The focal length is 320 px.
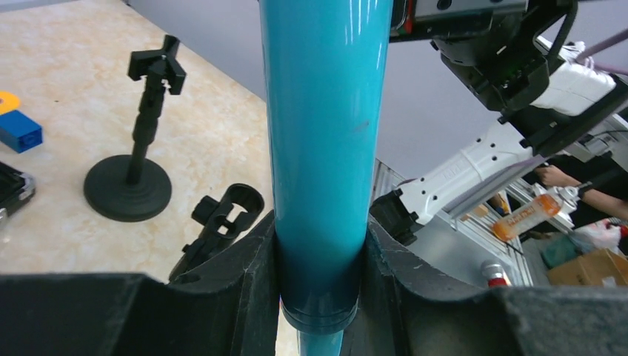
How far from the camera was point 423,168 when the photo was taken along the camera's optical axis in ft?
2.790

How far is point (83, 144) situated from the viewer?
46.4cm

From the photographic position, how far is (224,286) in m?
0.065

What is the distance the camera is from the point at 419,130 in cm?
78.9

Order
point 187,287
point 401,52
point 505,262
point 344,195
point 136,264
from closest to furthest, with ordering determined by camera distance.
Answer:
point 187,287 < point 344,195 < point 136,264 < point 401,52 < point 505,262

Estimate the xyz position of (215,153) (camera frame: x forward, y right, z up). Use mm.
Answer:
(587, -190, 44)

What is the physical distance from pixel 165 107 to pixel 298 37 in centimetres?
59.8

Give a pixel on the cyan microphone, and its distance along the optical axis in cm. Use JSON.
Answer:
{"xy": [326, 148], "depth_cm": 8.7}

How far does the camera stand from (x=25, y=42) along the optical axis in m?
0.520

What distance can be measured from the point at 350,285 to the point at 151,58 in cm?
30.8

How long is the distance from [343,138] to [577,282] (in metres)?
3.164

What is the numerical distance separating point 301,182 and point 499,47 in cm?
20.7

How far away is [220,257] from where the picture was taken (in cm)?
9.1

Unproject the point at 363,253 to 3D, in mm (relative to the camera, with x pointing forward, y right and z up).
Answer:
(115, 16, -27)

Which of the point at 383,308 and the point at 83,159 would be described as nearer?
the point at 383,308

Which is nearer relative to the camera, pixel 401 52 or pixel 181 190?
pixel 181 190

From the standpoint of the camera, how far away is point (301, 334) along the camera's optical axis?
12.9 centimetres

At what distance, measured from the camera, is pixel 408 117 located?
2.544ft
